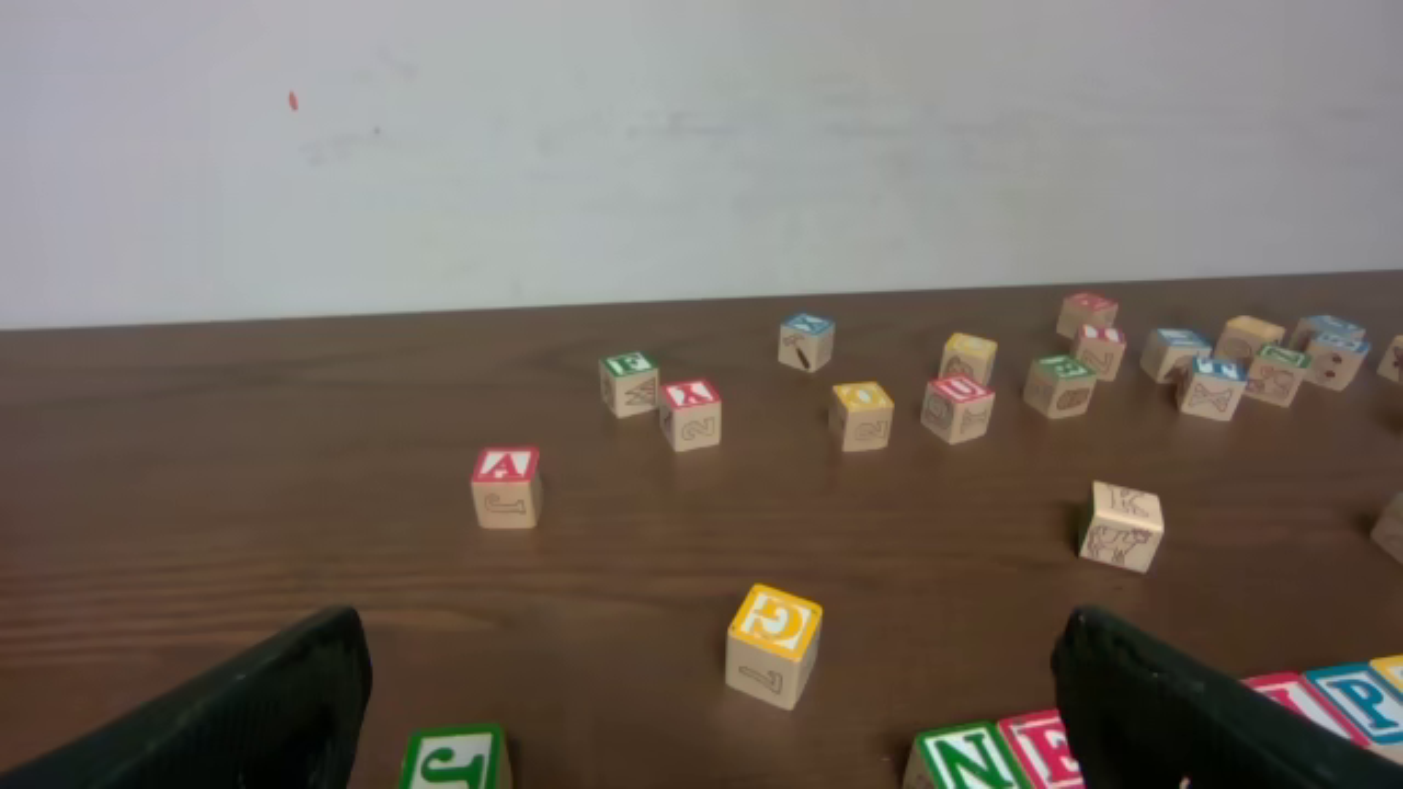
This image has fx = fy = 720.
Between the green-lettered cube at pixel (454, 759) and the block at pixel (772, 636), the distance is 11.8 cm.
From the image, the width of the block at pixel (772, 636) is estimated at 3.4 cm.
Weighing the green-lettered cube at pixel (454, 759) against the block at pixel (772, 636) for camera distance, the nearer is the green-lettered cube.
